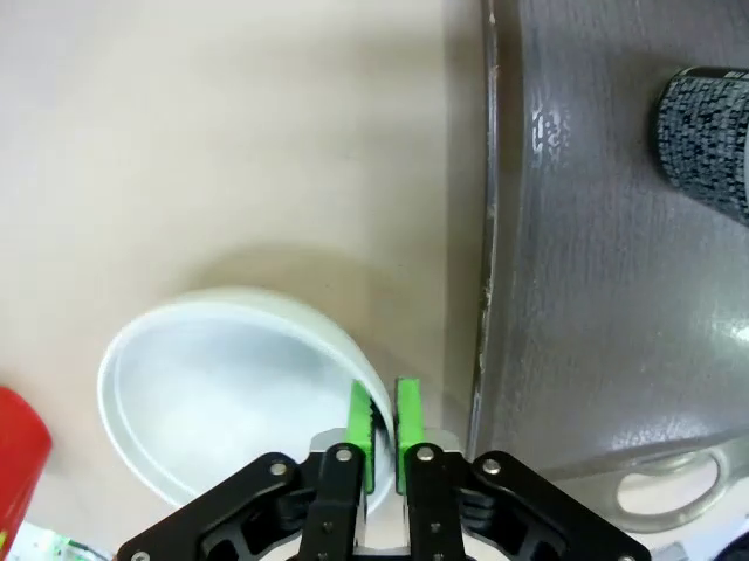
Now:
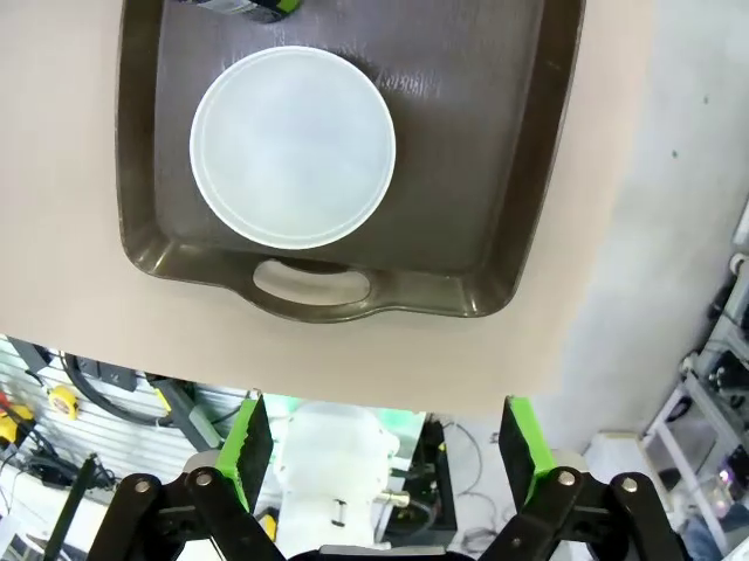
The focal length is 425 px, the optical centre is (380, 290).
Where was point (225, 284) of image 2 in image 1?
hidden
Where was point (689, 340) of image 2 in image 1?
out of view
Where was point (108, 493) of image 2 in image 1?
out of view
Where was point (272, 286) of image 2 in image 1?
[626, 499]
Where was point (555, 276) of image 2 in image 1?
out of view
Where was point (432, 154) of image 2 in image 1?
out of view
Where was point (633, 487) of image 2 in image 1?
on the gripper
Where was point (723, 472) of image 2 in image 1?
out of view
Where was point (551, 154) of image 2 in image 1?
out of view
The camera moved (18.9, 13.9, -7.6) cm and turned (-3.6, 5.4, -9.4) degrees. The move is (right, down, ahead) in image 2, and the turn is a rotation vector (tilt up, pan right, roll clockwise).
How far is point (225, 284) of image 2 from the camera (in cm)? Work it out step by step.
Match in image 1: hidden, so can't triangulate
Estimated depth ≈ 28.8 cm
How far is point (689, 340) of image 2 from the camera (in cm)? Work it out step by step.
Match in image 1: out of view, so can't triangulate
Estimated depth ≈ 145.5 cm
